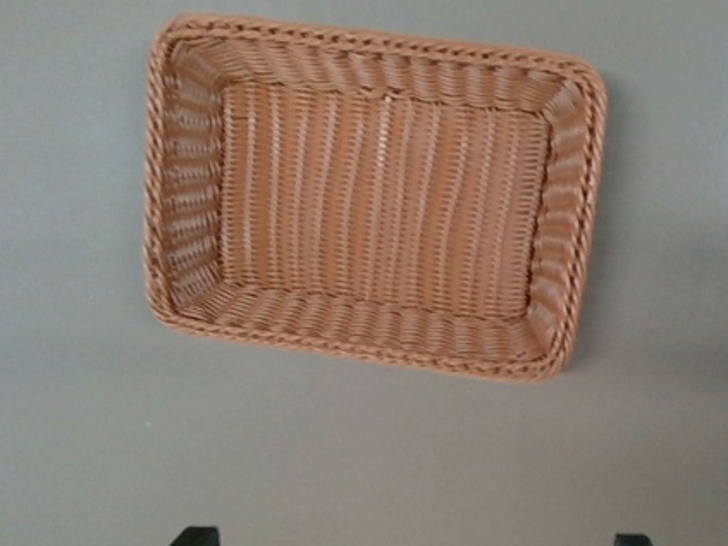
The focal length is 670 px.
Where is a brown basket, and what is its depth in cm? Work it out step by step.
Pixel: (372, 197)
Edges: (147, 171), (590, 223)
Size in the image = sqrt((590 - 147)**2 + (223 - 171)**2) = 446 px
Real size ~ 34.6 cm
Distance from the camera = focal length * real size / size in the image = 670 * 34.6 / 446 = 52.0 cm
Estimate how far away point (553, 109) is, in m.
0.52
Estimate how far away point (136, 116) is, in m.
0.57
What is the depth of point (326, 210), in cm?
57.0
